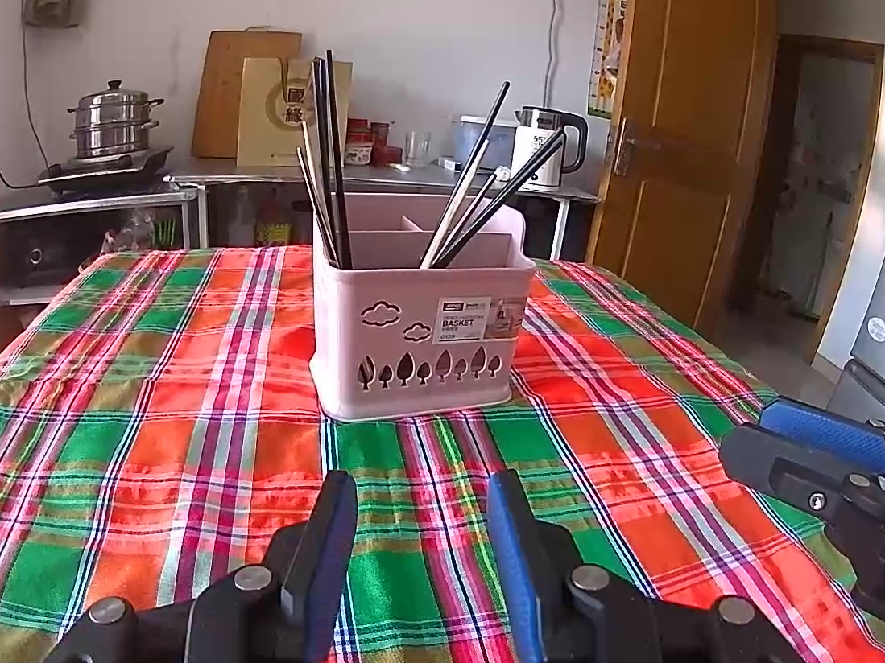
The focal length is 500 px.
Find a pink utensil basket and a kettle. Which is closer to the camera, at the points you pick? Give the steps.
Pink utensil basket: at (407, 339), depth ≈ 33.0 cm
Kettle: at (536, 121), depth ≈ 124.3 cm
Compare the depths: 33.0 < 124.3
Closer: pink utensil basket
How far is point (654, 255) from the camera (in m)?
1.566
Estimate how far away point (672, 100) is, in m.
1.292
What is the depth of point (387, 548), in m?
0.246
